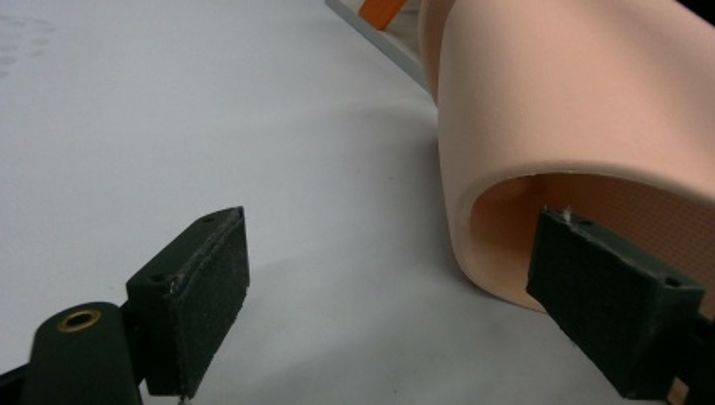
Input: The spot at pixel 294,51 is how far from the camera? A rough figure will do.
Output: 11 in
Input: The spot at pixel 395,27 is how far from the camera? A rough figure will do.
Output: 12 in
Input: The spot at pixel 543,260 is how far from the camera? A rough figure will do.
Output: 4 in
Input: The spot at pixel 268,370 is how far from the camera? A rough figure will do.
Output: 4 in
